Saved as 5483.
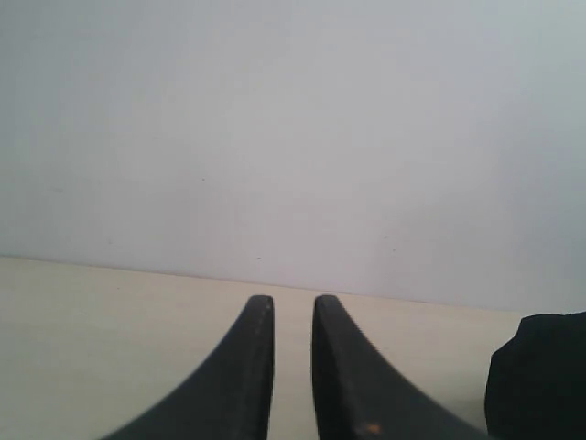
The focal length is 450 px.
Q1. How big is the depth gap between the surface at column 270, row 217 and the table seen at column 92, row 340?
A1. 15.7 cm

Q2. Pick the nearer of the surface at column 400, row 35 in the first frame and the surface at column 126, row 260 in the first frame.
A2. the surface at column 400, row 35 in the first frame

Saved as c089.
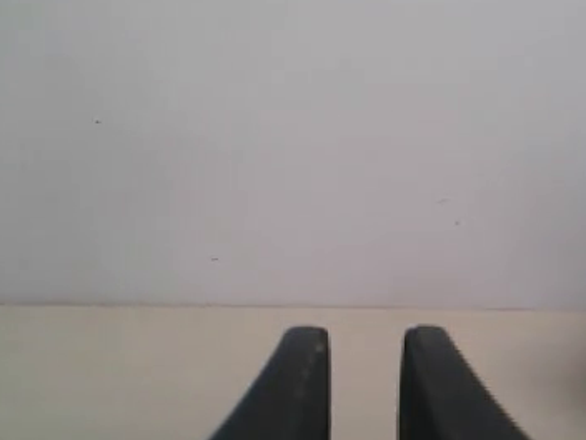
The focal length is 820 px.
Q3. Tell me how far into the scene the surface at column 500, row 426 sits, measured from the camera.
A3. 8.9 cm

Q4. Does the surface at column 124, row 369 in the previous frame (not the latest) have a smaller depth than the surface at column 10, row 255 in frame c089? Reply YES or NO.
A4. YES

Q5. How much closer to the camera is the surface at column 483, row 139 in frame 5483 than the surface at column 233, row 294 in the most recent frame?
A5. 10.8 cm

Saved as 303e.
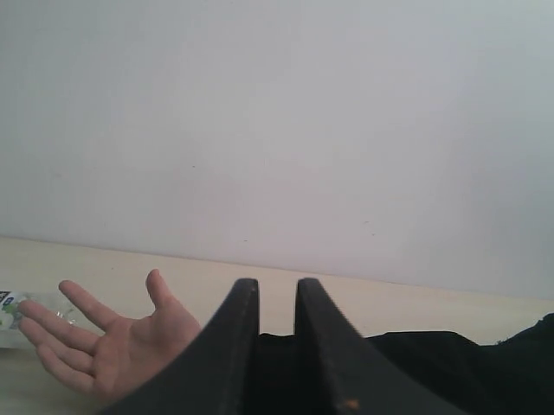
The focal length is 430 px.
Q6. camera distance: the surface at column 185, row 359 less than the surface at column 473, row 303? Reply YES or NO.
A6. YES

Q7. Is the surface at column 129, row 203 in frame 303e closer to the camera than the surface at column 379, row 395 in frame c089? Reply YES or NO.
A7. NO

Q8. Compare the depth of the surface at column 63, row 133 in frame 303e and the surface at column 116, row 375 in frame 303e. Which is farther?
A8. the surface at column 63, row 133 in frame 303e

